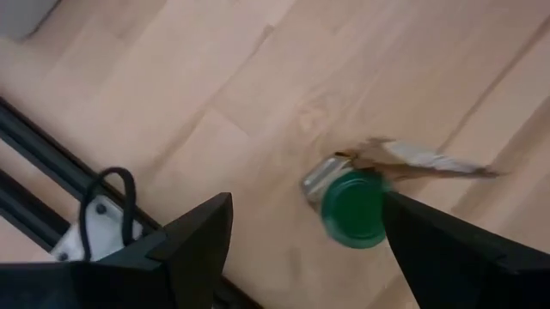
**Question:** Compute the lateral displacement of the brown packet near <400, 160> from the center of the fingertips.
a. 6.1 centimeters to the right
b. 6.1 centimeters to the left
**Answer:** a. 6.1 centimeters to the right

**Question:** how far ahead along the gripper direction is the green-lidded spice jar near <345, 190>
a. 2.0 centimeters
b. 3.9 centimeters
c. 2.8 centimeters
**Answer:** b. 3.9 centimeters

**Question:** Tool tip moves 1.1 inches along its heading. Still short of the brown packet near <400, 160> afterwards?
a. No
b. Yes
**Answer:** b. Yes

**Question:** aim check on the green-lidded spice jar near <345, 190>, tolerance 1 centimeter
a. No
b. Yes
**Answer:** a. No

